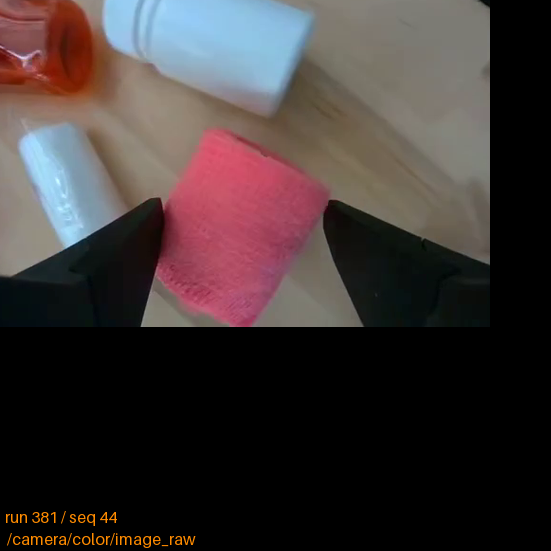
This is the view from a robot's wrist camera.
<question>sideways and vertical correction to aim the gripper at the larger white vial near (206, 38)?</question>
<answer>left by 0.014 meters, up by 0.059 meters</answer>
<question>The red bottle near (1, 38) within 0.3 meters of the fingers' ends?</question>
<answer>yes</answer>
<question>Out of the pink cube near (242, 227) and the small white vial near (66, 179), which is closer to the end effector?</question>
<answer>the pink cube</answer>
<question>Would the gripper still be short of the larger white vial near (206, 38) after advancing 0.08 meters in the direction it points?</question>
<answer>no</answer>
